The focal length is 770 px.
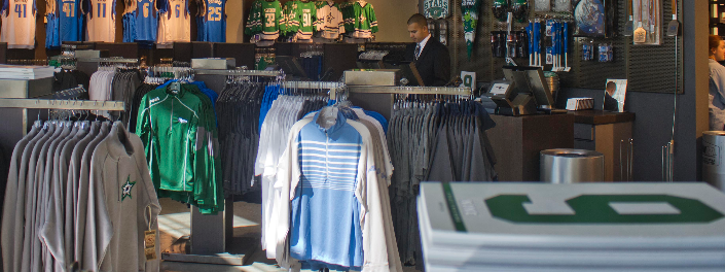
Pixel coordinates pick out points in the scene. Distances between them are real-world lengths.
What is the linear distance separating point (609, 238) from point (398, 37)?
12.7 metres

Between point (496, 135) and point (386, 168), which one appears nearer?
point (386, 168)

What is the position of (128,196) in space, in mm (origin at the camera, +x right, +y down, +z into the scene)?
(-801, 205, 2569)

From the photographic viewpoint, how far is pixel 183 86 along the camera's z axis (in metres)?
4.40

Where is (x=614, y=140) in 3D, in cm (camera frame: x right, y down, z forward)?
(210, 4, 659)

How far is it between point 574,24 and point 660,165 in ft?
5.07

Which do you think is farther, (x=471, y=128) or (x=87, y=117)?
(x=471, y=128)

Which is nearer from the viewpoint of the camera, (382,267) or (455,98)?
(382,267)

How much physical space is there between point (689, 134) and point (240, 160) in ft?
13.1

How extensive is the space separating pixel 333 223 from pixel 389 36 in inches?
399

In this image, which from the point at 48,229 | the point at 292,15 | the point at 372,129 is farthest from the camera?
the point at 292,15

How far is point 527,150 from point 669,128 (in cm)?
283

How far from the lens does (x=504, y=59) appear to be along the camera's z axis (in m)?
8.18

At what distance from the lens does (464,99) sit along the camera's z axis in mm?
4031

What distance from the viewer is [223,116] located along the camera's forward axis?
14.9ft

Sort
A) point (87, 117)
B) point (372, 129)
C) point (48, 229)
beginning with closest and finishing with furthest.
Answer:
point (48, 229)
point (87, 117)
point (372, 129)

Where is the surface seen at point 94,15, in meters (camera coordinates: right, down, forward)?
(-3.83, -1.71, 10.72)

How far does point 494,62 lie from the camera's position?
8.31 metres

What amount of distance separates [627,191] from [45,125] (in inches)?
88.5

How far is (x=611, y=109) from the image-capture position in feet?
23.0

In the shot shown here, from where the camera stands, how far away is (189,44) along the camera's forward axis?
9.68m

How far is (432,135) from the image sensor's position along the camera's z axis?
3.79 metres

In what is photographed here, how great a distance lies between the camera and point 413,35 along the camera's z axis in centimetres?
700
